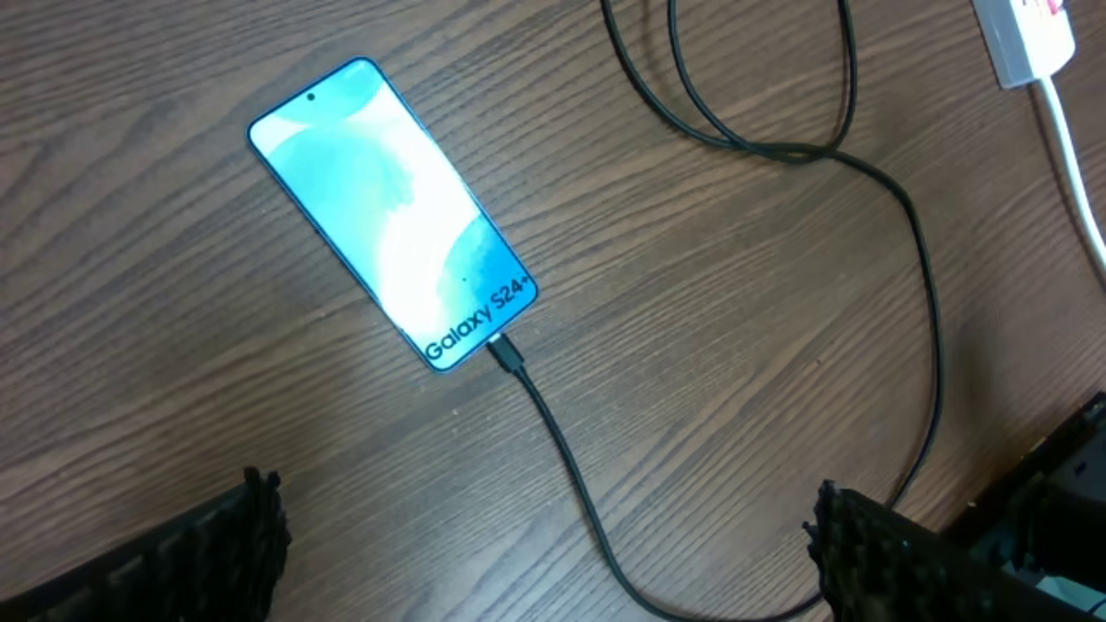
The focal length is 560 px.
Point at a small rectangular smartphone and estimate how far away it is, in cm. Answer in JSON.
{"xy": [343, 144], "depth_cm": 28.2}
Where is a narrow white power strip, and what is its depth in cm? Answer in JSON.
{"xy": [1020, 45], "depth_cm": 42.6}
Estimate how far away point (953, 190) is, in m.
0.43
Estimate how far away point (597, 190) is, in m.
0.34
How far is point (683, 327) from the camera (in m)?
0.36
